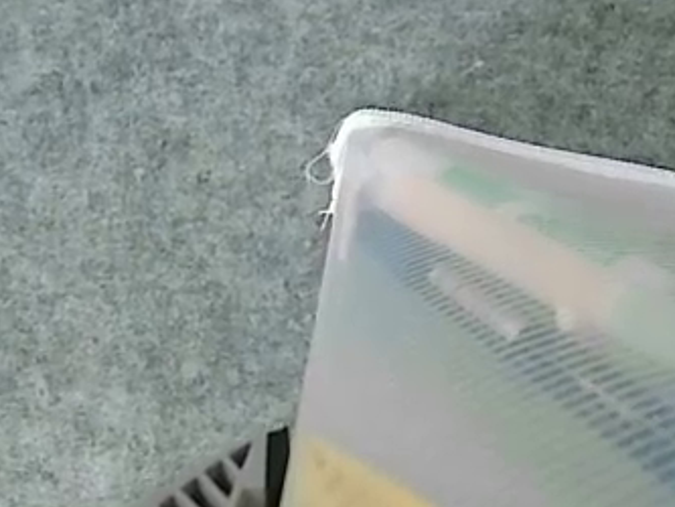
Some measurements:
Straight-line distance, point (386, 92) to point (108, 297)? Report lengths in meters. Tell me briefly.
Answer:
It's about 0.088 m.
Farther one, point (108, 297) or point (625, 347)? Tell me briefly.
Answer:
The more distant is point (108, 297).
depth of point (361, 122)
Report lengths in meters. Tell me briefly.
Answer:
I'd say 0.230 m.
